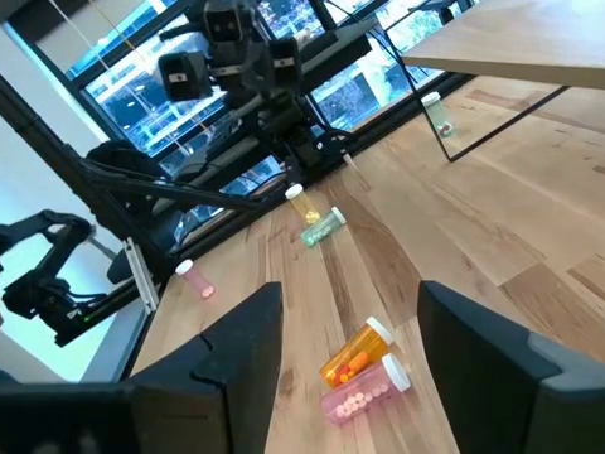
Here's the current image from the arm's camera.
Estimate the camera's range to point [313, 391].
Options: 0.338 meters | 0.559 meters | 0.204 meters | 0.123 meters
0.338 meters
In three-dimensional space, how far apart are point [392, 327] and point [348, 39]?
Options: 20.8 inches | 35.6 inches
35.6 inches
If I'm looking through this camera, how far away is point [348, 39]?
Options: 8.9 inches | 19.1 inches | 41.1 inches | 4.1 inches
41.1 inches
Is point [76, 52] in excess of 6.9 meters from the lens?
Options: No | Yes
No
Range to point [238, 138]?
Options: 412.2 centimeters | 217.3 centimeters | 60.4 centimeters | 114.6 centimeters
114.6 centimeters
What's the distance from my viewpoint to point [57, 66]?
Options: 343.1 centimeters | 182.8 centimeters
343.1 centimeters
